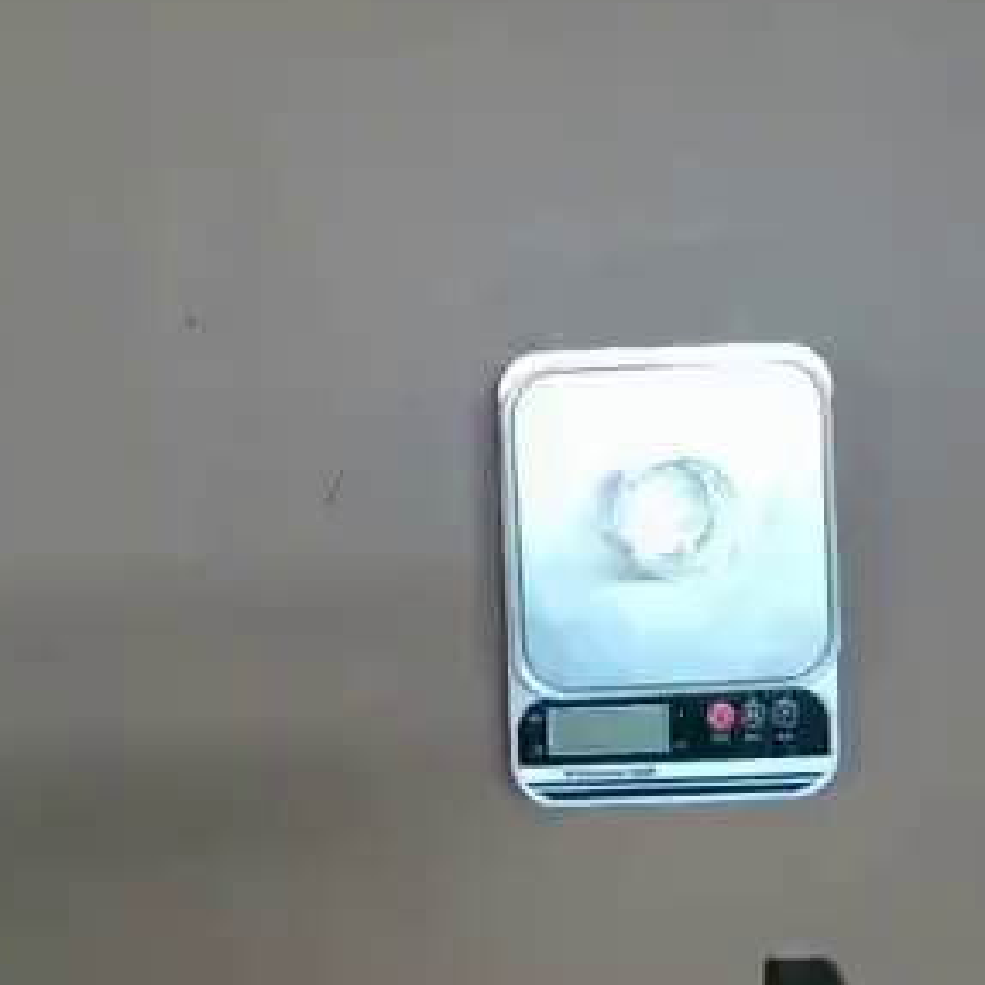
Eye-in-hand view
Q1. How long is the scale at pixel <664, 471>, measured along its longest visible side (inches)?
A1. Roughly 8.0 in.

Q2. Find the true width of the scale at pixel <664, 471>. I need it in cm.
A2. Roughly 14.2 cm.

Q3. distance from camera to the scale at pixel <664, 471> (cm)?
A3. Roughly 57.1 cm.

